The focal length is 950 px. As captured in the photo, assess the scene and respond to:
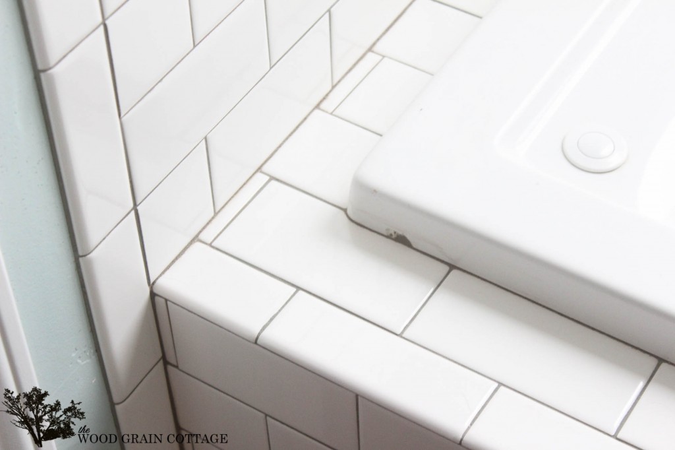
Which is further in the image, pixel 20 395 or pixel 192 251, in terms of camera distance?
pixel 192 251

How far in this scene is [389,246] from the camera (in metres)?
0.85

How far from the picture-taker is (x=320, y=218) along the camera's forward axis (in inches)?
34.2

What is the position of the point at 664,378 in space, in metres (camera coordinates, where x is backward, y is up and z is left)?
(-0.76, -0.12, -0.26)

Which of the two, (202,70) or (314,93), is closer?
(202,70)

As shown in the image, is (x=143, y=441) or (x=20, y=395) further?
(x=143, y=441)

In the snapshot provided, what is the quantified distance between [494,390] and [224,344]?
0.24 m

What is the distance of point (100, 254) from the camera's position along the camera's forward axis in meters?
0.73

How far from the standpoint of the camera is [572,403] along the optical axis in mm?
740

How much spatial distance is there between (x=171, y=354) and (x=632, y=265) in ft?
1.39

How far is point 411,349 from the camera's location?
0.77m

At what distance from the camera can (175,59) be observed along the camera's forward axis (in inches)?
28.5

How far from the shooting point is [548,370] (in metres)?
0.76

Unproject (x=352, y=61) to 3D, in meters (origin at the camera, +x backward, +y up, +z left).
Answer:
(-1.01, 0.18, -0.02)

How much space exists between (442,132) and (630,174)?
0.20 metres

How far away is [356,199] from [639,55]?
14.1 inches

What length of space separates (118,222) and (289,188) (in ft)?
0.68

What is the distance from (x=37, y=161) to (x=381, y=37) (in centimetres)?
51

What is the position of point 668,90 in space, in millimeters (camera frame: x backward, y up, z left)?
(-956, 135, -334)

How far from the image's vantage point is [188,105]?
0.76 metres

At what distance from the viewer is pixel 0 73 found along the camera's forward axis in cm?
58
